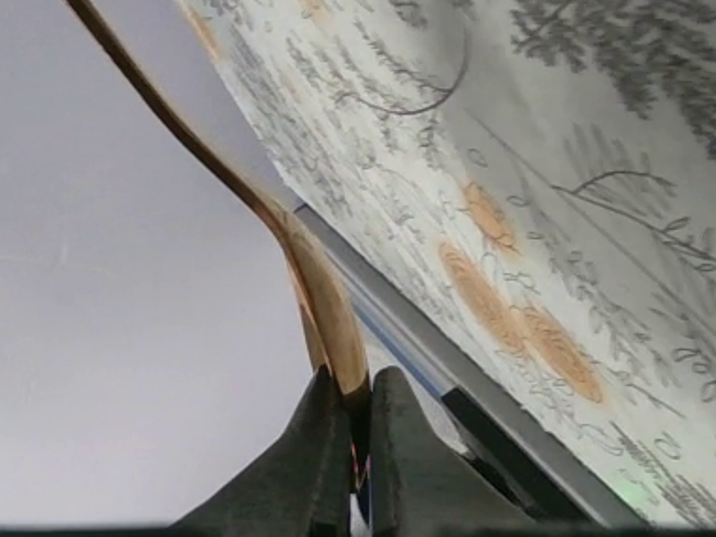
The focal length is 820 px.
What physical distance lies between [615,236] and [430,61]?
0.160 feet

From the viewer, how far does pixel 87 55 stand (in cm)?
45.5

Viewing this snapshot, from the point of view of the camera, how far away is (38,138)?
1.513 ft

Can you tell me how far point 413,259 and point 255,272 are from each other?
28.5cm

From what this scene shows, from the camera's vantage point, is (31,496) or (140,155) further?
(31,496)

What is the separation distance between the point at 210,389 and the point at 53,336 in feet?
0.369

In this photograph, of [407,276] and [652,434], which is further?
[407,276]

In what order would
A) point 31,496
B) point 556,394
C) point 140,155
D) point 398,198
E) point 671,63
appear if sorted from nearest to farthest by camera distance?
1. point 671,63
2. point 556,394
3. point 398,198
4. point 140,155
5. point 31,496

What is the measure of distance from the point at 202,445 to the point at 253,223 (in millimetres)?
168

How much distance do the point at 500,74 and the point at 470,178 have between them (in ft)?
0.147

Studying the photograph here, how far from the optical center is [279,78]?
0.291 metres

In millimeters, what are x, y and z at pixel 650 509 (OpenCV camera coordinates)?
(74, 61, 204)

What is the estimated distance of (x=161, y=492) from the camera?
57.9 centimetres

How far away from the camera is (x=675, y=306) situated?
0.396 feet

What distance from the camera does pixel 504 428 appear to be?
32.6cm

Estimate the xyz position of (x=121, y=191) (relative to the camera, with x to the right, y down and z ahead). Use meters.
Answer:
(-0.142, -0.046, 0.492)

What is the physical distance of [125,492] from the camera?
56.7cm

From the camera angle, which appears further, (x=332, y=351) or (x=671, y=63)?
(x=332, y=351)

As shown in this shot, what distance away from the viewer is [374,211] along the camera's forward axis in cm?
28.6

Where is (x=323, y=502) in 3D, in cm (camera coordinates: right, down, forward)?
(-0.4, 2.4, 8.5)

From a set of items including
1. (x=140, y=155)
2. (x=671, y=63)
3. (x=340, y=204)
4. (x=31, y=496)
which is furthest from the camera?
(x=31, y=496)

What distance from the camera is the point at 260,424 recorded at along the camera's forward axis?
0.595m

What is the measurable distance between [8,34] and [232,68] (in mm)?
146
